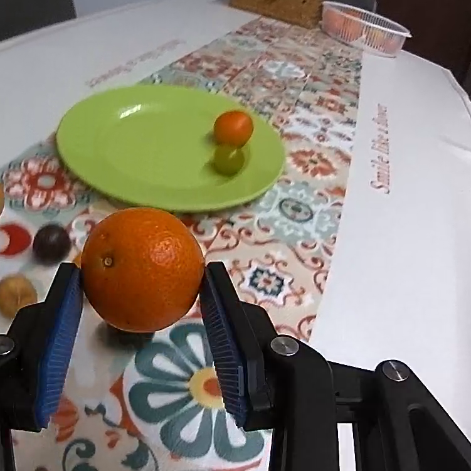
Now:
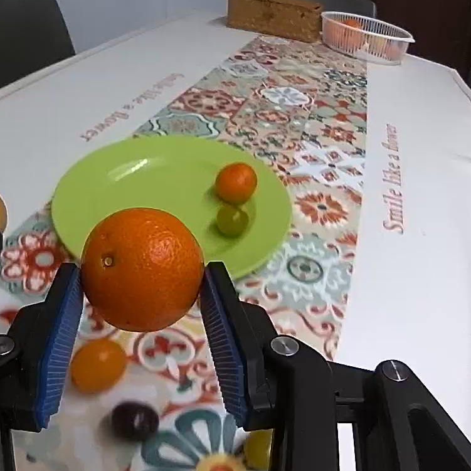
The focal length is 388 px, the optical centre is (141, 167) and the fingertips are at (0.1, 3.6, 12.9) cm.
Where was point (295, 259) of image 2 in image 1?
[287, 201]
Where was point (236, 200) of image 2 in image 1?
[233, 142]
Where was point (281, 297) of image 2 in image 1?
[272, 231]
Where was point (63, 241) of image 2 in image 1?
[66, 165]
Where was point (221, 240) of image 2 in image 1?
[216, 176]
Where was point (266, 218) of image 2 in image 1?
[259, 163]
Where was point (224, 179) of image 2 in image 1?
[222, 123]
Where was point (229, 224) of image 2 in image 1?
[225, 161]
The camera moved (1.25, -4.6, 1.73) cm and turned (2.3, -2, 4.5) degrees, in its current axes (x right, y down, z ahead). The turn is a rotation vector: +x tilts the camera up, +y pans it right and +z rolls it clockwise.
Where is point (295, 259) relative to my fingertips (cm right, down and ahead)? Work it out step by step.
In image 1: (287, 201)
Lens distortion: too large to triangulate
Depth ≈ 30.6 cm
Right of the camera ≈ 13.2 cm
Down from the camera ≈ 7.8 cm
Offset = (right, down, depth) − fingertips = (13.2, 7.8, 30.6) − (0.1, 3.6, 12.9) = (13.1, 4.2, 17.7) cm
Would the fingertips close on that exact spot? no
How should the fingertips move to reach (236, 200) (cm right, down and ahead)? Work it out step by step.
In image 1: (233, 142)
Lens distortion: small
Without the rotation = (233, 142) rotated by (-2.3, 2, -4.5) degrees = (246, 150)
Shift in y = 150 − 200 = -50 px
Pixels from centre = 150 − 167 = -17 px
Depth = (focal length × move down − pixels from centre × move ahead) ÷ shift = (388 × (-4.6) − (-17) × 1.73) ÷ (-50) = (-1784.8 − (-29.41)) ÷ (-50) = -1755.39 ÷ (-50) = 35.1 cm
Right of the camera ≈ 8.8 cm
Down from the camera ≈ 3.0 cm
Offset = (right, down, depth) − fingertips = (8.8, 3.0, 35.1) − (0.1, 3.6, 12.9) = (8.7, -0.6, 22.2) cm
Would the fingertips close on that exact spot? no
